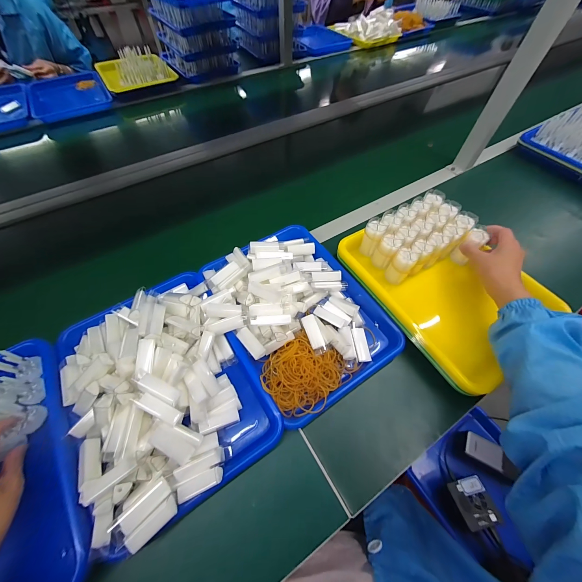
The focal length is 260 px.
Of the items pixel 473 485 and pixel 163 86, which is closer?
pixel 473 485

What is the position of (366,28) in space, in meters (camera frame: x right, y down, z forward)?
(0.375, -1.305, 1.270)

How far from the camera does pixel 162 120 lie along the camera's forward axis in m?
1.06

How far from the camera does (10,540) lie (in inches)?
10.91

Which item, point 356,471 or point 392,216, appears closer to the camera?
point 356,471

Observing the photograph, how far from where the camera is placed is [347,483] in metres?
0.35

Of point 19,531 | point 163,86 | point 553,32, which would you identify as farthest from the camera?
point 163,86

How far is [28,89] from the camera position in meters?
0.94

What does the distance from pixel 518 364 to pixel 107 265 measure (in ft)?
4.48

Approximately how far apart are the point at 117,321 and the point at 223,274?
0.608ft

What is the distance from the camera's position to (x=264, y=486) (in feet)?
1.19

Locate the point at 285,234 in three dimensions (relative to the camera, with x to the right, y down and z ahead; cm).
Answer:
(-1.2, -12.0, 54.0)

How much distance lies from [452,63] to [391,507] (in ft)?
9.26

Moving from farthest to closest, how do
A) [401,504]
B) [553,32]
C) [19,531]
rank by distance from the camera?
[553,32] → [401,504] → [19,531]

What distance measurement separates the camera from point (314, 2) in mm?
1450

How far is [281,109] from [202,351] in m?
1.43

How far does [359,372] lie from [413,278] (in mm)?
221

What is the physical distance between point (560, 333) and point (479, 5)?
2.56 m

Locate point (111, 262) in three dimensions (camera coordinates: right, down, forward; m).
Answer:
(-0.791, -0.124, 1.125)

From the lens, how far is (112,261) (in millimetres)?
1128

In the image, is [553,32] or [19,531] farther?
[553,32]

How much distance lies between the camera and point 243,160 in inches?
58.66

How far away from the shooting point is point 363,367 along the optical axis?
41.3 centimetres
